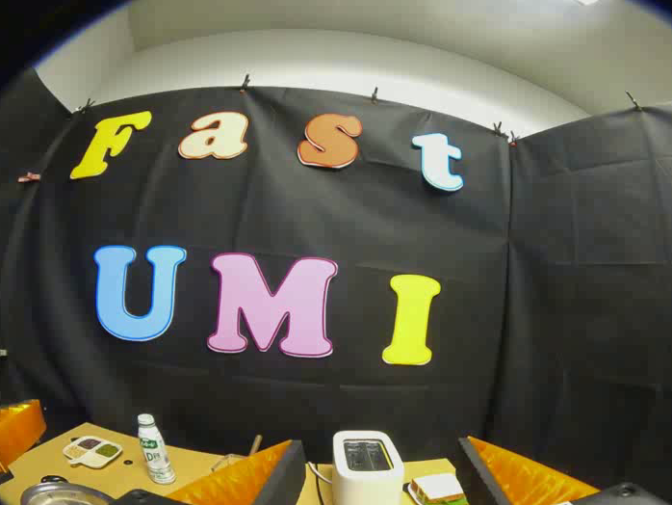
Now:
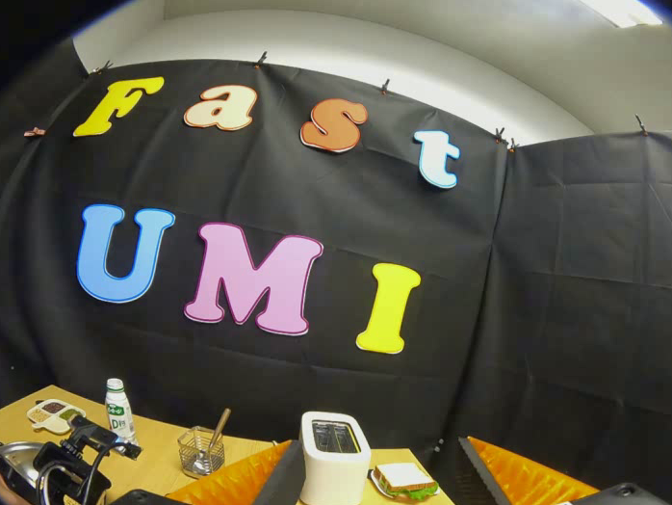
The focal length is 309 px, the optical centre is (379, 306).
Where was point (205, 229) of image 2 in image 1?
[217, 261]
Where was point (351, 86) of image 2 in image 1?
[340, 99]
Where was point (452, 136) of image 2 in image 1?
[450, 137]
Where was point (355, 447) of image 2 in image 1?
[388, 463]
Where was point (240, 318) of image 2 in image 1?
[263, 345]
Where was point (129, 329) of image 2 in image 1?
[156, 365]
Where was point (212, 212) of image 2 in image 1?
[221, 243]
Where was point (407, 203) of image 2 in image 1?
[416, 211]
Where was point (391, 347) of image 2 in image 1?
[419, 358]
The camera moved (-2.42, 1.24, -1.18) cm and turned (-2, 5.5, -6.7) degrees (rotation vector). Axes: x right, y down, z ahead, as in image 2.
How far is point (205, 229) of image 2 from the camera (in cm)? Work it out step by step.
Same point in image 1: (217, 261)
Lens distortion: too large to triangulate
Depth by eye ≈ 76.3 cm
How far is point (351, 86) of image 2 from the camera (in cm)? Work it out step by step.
Same point in image 1: (340, 99)
Lens distortion: too large to triangulate
Depth by eye ≈ 92.7 cm
